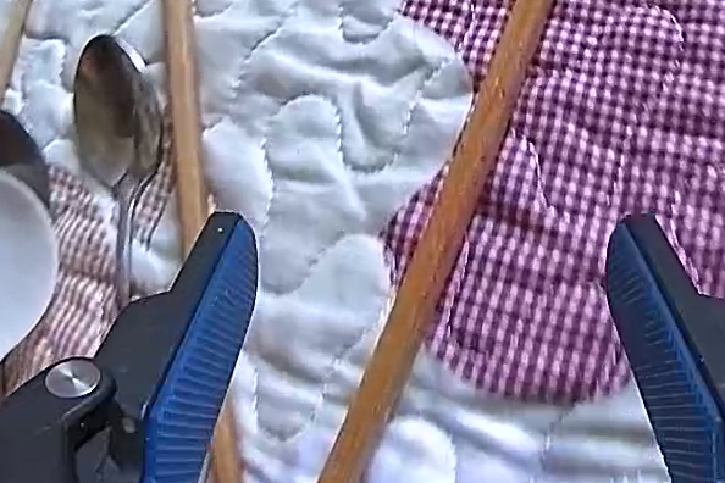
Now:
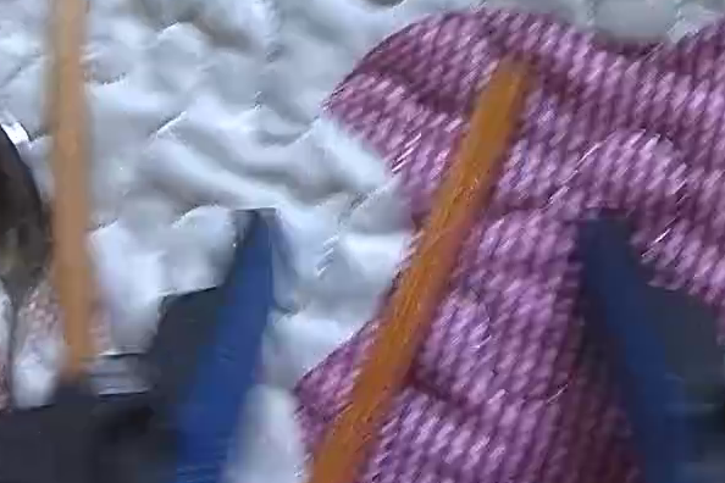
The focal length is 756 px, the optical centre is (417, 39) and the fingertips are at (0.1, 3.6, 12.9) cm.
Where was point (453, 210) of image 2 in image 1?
[503, 76]
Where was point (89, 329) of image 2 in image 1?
[198, 211]
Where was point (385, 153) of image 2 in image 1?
[449, 37]
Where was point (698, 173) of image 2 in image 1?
[694, 27]
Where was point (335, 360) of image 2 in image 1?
[416, 200]
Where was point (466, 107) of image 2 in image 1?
out of view
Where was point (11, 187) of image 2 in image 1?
[133, 101]
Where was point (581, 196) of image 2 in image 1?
[605, 52]
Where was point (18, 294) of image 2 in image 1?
[126, 198]
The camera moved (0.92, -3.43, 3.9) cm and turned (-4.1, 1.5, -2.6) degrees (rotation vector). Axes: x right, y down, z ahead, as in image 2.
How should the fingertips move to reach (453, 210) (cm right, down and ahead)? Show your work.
Match in image 1: (503, 76)
Lens distortion: small
Corrected for the turn = (503, 76) rotated by (4.1, -1.5, 2.6) degrees = (482, 25)
Disparity in y = 25 − 210 = -185 px
Pixels from centre = 25 − 39 = -14 px
Depth = (focal length × move down − pixels from centre × move ahead) / disparity = (756 × (-3.43) − (-14) × 3.9) / (-185) = (-2593.08 − (-54.6)) / (-185) = -2538.48 / (-185) = 13.7 cm
Right of the camera = (x − centre x) × depth / focal length = (453 − 417) × 13.7 / 756 = 0.7 cm
Down from the camera = (y − centre y) × depth / focal length = (210 − 39) × 13.7 / 756 = 3.1 cm
Offset = (right, down, depth) − fingertips = (0.7, 3.1, 13.7) − (0.1, 3.6, 12.9) = (0.6, -0.5, 0.8) cm
Is that point where the fingertips would close? maybe
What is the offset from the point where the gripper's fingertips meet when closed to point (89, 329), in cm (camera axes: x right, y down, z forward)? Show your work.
Match in image 1: (198, 211)
Lens distortion: too large to triangulate
Estimated depth ≈ 13.7 cm
Right of the camera ≈ -6.8 cm
Down from the camera ≈ 6.0 cm
Offset = (right, down, depth) − fingertips = (-6.8, 6.0, 13.7) − (0.1, 3.6, 12.9) = (-6.9, 2.4, 0.8) cm
Is that point where the fingertips would close? no
